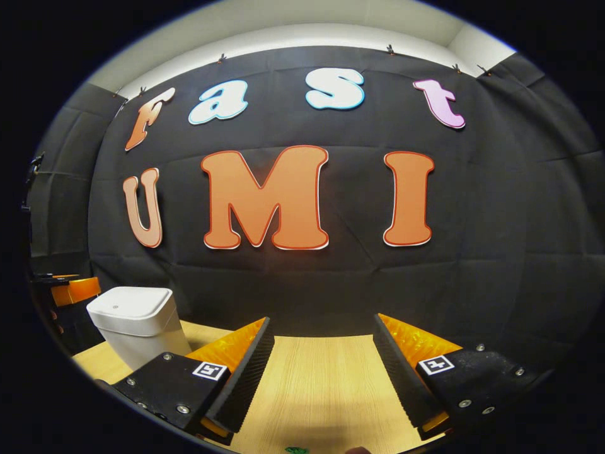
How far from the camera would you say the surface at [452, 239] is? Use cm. 52.2 cm
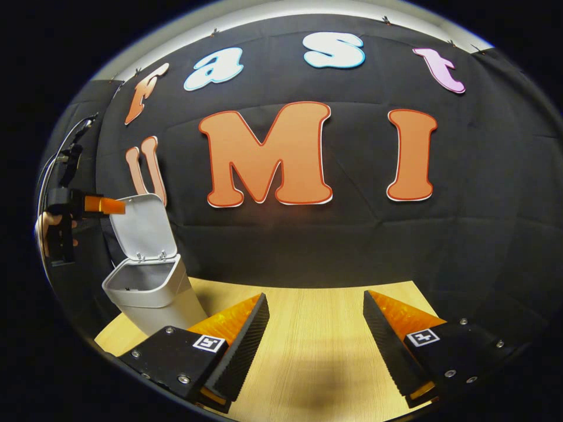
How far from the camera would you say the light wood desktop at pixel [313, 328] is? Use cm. 42.9 cm
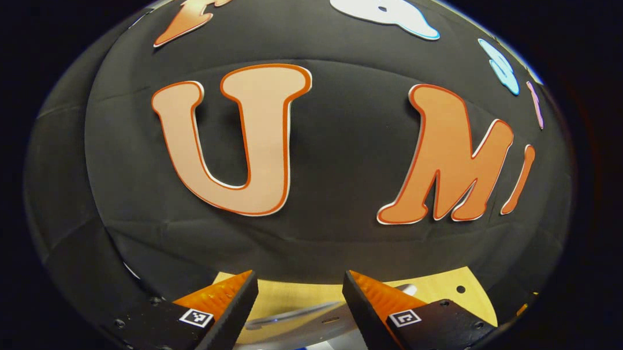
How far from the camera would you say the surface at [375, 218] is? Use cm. 35.1 cm
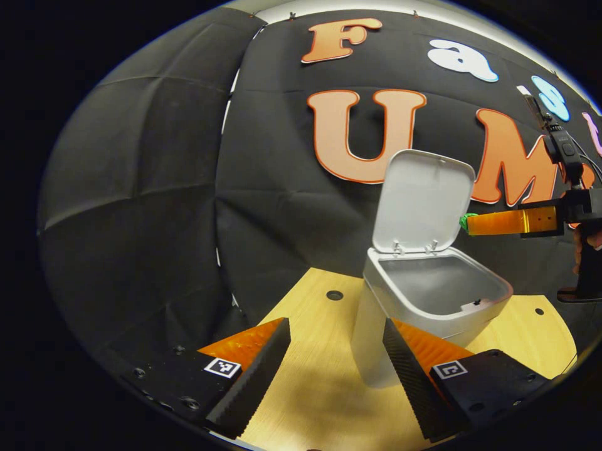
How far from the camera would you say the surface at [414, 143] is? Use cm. 41.3 cm
